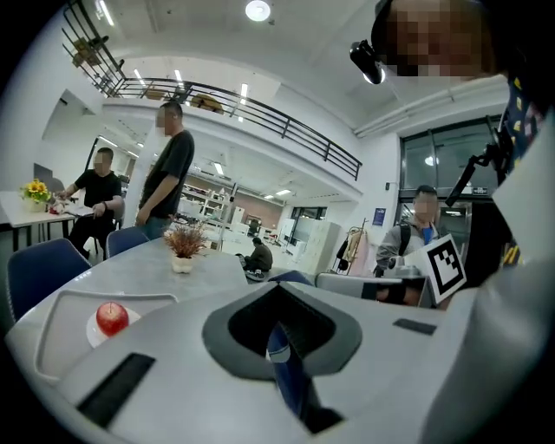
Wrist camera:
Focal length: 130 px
| the point at (x=328, y=180)-the point at (x=358, y=248) closer to camera | the point at (x=358, y=248) |
| Distance (the point at (x=213, y=163), the point at (x=298, y=114)) | 287 cm |
| depth reading for the point at (x=284, y=109) | 278 cm |
| depth at the point at (x=379, y=220) | 272 cm |
| camera depth of the point at (x=235, y=128) | 221 cm |
| range to the point at (x=213, y=163) | 370 cm |
| the point at (x=379, y=220) → the point at (x=235, y=128) length | 380 cm |
